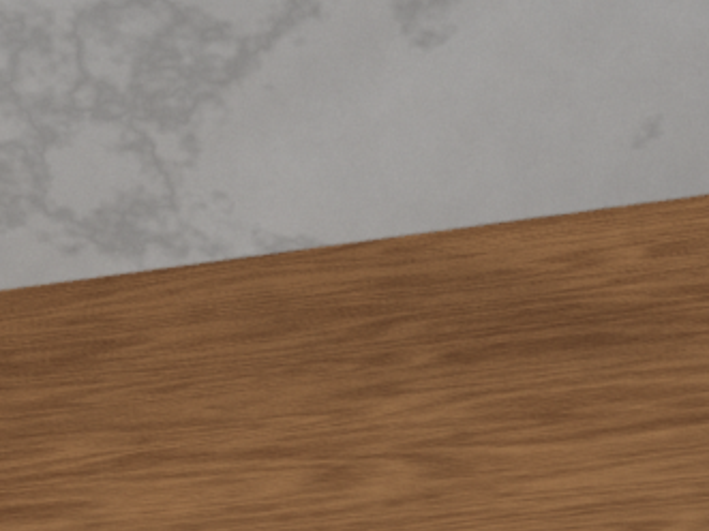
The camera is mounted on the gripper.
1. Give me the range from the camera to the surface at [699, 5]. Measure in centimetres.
25.5 centimetres
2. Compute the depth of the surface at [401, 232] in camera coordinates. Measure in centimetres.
29.1 centimetres
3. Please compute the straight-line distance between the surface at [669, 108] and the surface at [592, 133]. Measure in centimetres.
1.8 centimetres
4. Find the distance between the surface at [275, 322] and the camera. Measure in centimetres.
79.1 centimetres
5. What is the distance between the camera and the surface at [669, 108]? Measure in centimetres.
27.1 centimetres
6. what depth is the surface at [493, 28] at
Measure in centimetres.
25.8 centimetres
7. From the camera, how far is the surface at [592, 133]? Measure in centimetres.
27.4 centimetres
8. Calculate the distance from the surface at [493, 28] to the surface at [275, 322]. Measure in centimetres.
54.7 centimetres
